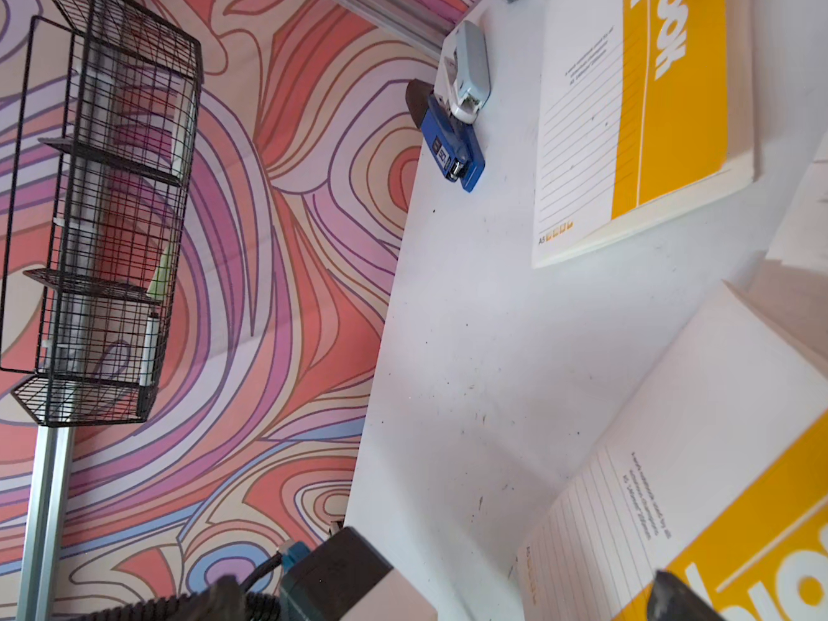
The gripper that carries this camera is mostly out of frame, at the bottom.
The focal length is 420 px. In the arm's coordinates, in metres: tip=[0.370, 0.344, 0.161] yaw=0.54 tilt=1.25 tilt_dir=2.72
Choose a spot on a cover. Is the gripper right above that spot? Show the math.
Cover: at (808, 536)
Spot straight below the gripper: (774, 586)
Gap right in the picture: about 0.036 m
Gap up in the picture: about 0.013 m
Picture right, in the arm's axes = (cos(yaw), sin(yaw)) = (cos(0.54), sin(0.54)) = (0.858, 0.514)
Picture up, in the arm's axes = (-sin(yaw), cos(yaw)) = (-0.514, 0.858)
Move = gap right * picture right + gap up * picture up = 0.036 * (0.858, 0.514) + 0.013 * (-0.514, 0.858) = (0.024, 0.030) m
Target = tip + move = (0.370, 0.344) + (0.024, 0.030) = (0.394, 0.374) m
Length of the move = sqrt(0.024^2 + 0.030^2) = 0.038 m
Lined up (within 0.02 m)? 0.038 >= 0.02, so no
